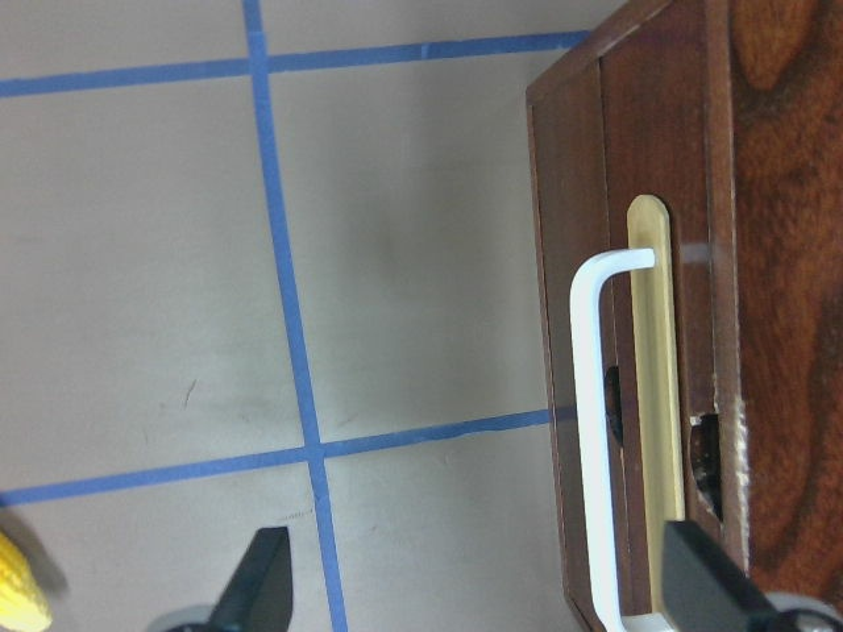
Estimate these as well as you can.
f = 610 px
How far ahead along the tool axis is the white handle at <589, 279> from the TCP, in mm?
81 millimetres

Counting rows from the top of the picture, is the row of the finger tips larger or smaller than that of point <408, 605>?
smaller

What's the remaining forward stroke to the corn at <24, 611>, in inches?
7.6 inches

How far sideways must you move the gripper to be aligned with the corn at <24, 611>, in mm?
left: 258 millimetres

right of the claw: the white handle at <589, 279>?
yes

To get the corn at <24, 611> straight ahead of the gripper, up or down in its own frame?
down

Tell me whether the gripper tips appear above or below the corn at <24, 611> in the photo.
above

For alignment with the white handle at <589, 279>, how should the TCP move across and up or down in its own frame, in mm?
right: 50 millimetres, up: 64 millimetres

